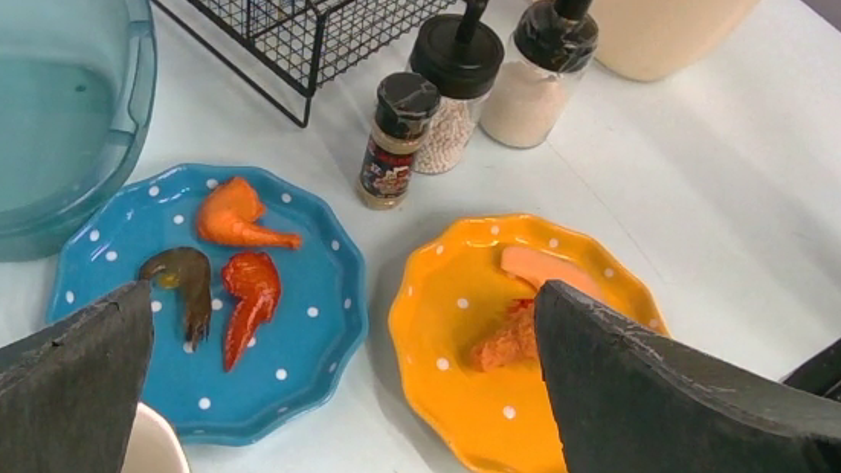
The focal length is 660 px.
Suppose a grasp at the current spot misses the bottle at pixel (553, 38). Seen from the camera, which side of the empty grasp is the bottle at pixel (553, 38) on, right or left?

right

To set a sponge in the opposite half of the image from the bottle at pixel (553, 38), should the robot put it in the right or left half?

left

